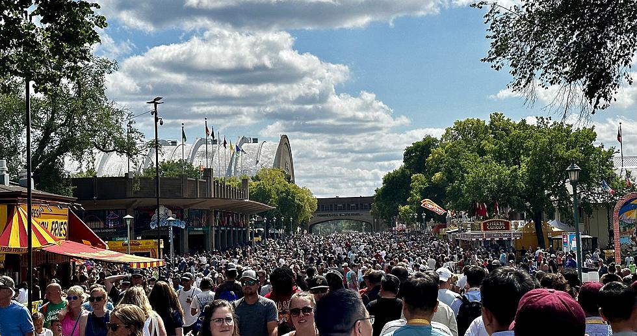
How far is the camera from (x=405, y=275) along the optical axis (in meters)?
12.1

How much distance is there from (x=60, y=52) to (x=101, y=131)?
34507 mm

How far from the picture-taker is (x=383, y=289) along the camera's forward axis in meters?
9.09

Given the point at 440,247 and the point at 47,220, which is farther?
the point at 440,247

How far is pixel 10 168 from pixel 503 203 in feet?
98.9

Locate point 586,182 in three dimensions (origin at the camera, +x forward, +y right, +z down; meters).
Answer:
(54.50, 16.46, 0.88)

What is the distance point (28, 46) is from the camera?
44.7 ft

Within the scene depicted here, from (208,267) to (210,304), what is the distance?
29.9 meters

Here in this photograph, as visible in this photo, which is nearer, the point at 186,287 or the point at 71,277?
the point at 186,287

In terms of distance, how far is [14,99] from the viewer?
1833 inches

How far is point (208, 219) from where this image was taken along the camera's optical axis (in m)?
79.5

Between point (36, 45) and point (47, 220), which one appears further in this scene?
point (47, 220)

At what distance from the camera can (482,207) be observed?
6191cm

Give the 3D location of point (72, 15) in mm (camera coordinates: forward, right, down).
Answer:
(13391, -3711, -2294)

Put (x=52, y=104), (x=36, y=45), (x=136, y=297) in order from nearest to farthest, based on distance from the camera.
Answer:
(x=136, y=297), (x=36, y=45), (x=52, y=104)

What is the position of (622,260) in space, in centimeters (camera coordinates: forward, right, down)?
(3375, 1155, 353)

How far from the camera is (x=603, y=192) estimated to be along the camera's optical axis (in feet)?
183

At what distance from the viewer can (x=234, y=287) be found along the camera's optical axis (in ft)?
39.1

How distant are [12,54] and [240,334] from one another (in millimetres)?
8632

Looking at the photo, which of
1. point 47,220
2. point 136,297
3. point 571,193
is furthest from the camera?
point 571,193

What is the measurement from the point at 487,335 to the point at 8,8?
9.37m

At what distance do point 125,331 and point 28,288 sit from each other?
41.6 feet

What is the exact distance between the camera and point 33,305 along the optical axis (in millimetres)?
19016
